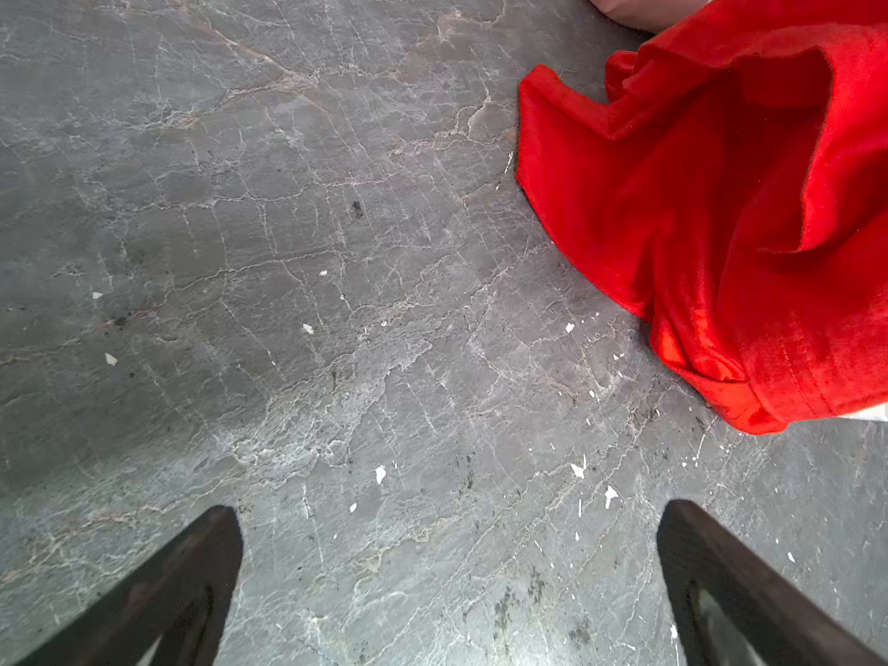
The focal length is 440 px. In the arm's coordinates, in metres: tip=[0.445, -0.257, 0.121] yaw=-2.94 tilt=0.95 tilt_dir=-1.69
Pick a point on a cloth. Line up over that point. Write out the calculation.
Cloth: at (807, 187)
Going straight down, the gripper lands at: (347, 517)
Offset right in the picture ≈ 0.167 m
Offset up in the picture ≈ 0.123 m
Picture right, in the arm's axes = (cos(yaw), sin(yaw)) = (cos(-2.94), sin(-2.94)) = (-0.980, -0.200)
Picture up, in the arm's axes = (-sin(yaw), cos(yaw)) = (0.200, -0.980)
Move = offset right × picture right + offset up × picture up = 0.167 × (-0.980, -0.200) + 0.123 × (0.200, -0.980) = (-0.139, -0.154) m
Goal = tip + move = (0.445, -0.257) + (-0.139, -0.154) = (0.306, -0.411) m
Distance to move = √((-0.139)² + (-0.154)²) = 0.207 m
Lined up before moving (within 0.02 m)? 0.207 ≥ 0.02, so no
